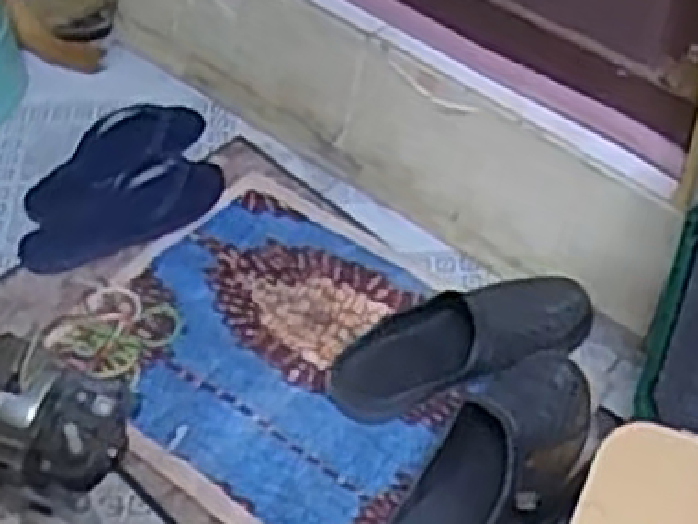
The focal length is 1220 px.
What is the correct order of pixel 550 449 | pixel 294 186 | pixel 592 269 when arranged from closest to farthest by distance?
pixel 550 449 → pixel 592 269 → pixel 294 186

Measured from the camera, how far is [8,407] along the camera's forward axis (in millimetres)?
724

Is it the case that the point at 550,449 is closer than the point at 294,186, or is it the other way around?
the point at 550,449

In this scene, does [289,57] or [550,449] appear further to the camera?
[289,57]

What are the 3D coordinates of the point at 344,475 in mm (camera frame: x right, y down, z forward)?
(-4, 199, 1165)

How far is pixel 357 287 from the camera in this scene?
1.317 metres

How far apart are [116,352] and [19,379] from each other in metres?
0.068

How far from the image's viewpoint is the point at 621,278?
1.271 meters

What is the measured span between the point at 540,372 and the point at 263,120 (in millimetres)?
514

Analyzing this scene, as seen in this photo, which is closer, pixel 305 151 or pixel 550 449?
pixel 550 449

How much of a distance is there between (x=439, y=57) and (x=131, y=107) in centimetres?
41.8

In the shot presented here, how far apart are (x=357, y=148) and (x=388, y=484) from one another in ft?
1.442

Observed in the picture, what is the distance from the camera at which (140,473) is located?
45.76 inches

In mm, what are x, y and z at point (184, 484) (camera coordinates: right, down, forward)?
(-151, 205, 1159)

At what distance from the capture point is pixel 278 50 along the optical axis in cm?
145.2

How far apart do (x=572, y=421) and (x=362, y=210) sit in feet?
1.258

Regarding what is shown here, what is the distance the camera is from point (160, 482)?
1.158 m

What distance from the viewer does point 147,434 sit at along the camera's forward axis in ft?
3.900

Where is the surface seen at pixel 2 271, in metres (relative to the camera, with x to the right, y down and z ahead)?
(-0.375, 0.009, 1.358)

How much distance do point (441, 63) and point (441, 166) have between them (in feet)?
0.378

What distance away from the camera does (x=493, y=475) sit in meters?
1.113

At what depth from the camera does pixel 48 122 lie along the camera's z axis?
1.526 metres

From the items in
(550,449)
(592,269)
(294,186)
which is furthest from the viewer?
(294,186)
